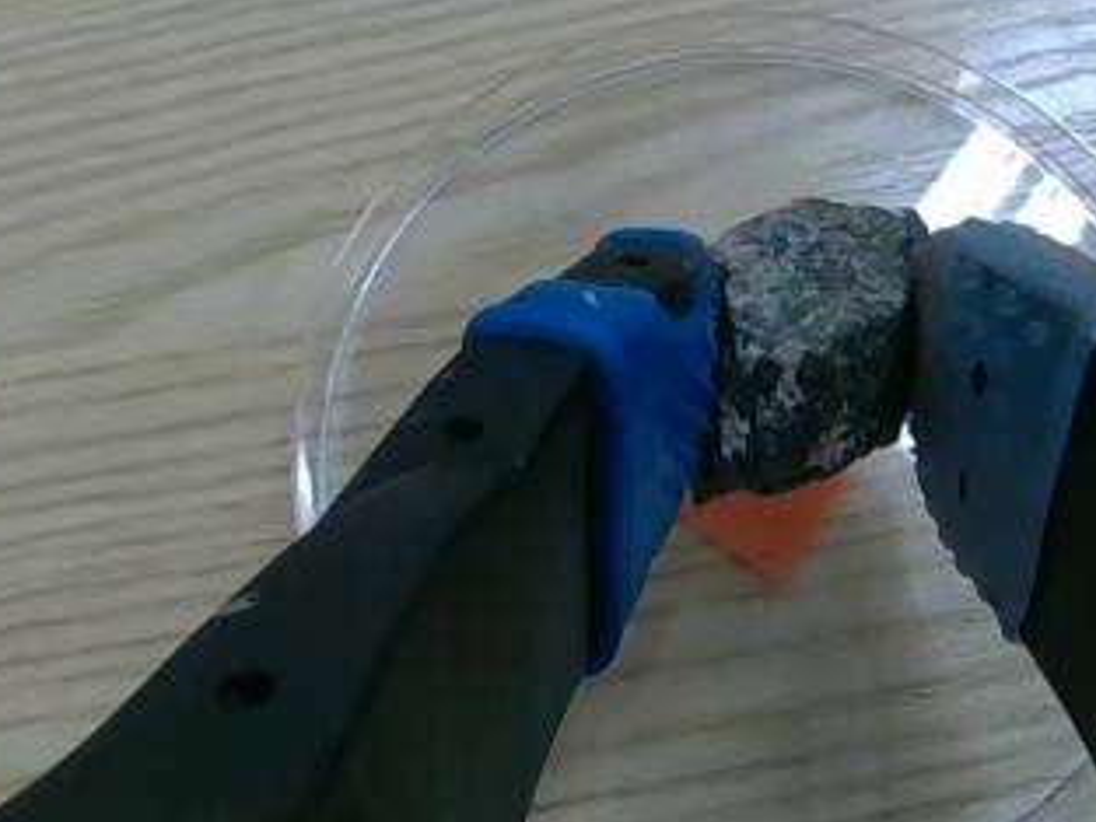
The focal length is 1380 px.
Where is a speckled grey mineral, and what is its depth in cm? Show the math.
Position in the image: (814, 274)
Edges: (803, 485), (824, 202)
Size in the image = √((824 - 803)² + (485 - 202)²) = 284 px
Physical size ≈ 2.8 cm
Distance = focal length × physical size / size in the image = 1380 × 2.8 / 284 = 13.6 cm
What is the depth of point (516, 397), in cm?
10.4
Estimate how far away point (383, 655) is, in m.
0.078
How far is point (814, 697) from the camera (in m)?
0.131
